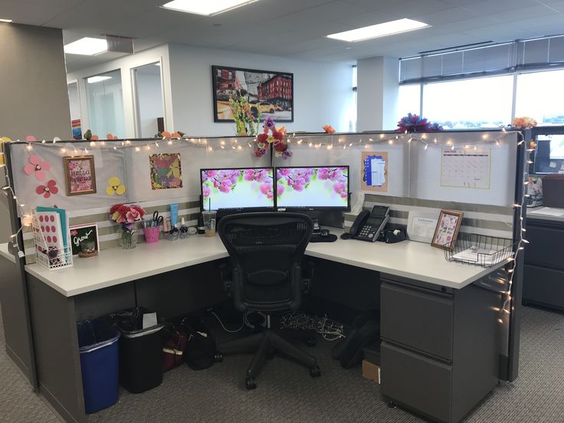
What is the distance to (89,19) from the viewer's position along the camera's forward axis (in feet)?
16.9

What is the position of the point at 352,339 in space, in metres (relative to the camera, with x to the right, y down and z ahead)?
(0.42, 0.76, 2.72)

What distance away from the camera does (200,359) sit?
279cm

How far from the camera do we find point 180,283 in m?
3.27

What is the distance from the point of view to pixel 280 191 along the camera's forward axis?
10.7ft

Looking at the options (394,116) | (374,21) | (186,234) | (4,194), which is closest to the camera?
(4,194)

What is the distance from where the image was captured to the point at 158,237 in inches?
119

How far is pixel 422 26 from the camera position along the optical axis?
6.11 meters

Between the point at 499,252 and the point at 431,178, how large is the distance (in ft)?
1.98

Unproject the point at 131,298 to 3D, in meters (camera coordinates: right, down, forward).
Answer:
(-0.99, 0.57, 3.00)

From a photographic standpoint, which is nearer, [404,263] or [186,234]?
[404,263]

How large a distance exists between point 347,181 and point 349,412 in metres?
1.46

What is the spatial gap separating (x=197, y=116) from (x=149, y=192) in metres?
4.16

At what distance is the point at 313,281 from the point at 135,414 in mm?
1653

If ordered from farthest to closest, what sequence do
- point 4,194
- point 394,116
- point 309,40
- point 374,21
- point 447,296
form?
1. point 394,116
2. point 309,40
3. point 374,21
4. point 4,194
5. point 447,296

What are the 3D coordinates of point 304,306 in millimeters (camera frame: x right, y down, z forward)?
(178, 751, 3596)

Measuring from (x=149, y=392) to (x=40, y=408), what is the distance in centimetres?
56

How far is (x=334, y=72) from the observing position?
902 cm

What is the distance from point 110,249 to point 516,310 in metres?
2.38

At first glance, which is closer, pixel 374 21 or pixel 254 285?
pixel 254 285

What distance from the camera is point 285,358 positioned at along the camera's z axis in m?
2.87

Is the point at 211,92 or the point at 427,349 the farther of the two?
the point at 211,92

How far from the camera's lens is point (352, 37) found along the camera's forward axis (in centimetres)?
679
